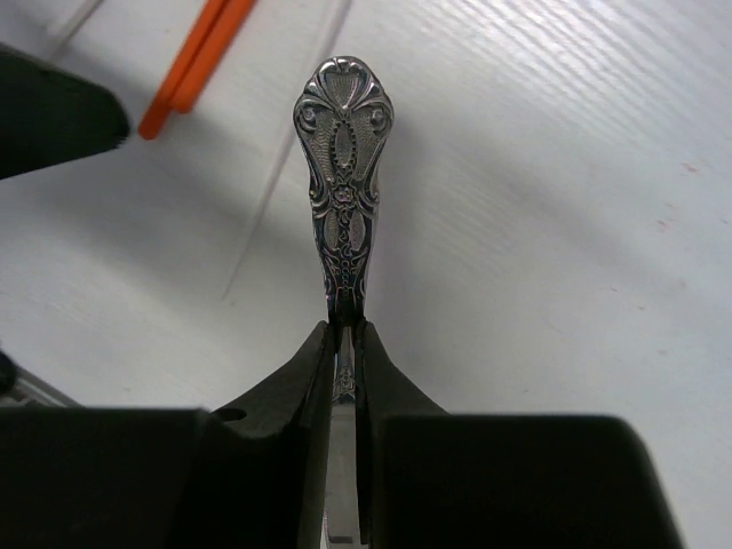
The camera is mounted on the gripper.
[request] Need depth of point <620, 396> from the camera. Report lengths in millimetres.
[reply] 203
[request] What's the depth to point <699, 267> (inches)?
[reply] 6.8
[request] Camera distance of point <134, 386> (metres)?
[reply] 0.269
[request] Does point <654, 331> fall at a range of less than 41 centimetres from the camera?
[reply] yes
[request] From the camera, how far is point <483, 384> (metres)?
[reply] 0.216
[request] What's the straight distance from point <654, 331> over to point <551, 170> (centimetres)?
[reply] 8.3
